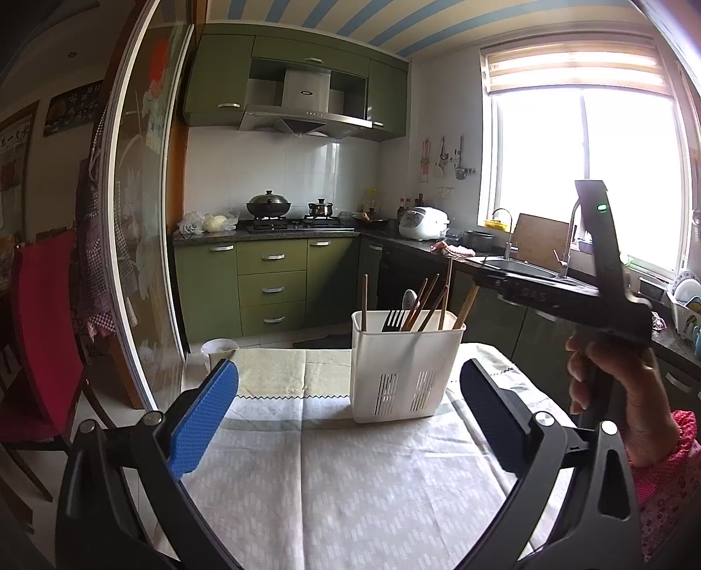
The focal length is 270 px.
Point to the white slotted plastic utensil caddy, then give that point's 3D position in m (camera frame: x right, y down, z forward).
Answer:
(405,364), at (0.073, 0.097, 0.326)

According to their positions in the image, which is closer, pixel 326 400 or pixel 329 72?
pixel 326 400

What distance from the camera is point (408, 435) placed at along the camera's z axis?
0.336m

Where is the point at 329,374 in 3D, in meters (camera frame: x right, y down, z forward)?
(-0.035, 0.159, 0.474)

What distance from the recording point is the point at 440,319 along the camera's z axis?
1.221 ft

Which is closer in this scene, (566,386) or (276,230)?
(566,386)

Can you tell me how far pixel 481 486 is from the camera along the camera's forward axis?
0.237 metres

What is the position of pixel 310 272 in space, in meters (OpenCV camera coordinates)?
(-0.256, -0.106, 1.834)

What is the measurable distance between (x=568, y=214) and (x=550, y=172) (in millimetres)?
284

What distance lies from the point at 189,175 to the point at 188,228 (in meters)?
0.525

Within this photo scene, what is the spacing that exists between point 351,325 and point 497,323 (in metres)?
1.294

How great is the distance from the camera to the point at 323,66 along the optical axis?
1.503 meters

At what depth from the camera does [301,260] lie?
1.774 metres

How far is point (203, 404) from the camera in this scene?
0.263 ft

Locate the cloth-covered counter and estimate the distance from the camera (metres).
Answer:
[351,482], 0.260 metres

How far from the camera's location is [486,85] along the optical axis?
132.8cm

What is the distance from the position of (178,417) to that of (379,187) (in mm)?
2540

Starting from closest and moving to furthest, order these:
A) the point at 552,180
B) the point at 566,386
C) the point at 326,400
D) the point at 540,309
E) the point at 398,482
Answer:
1. the point at 540,309
2. the point at 398,482
3. the point at 326,400
4. the point at 566,386
5. the point at 552,180

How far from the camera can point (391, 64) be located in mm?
1702
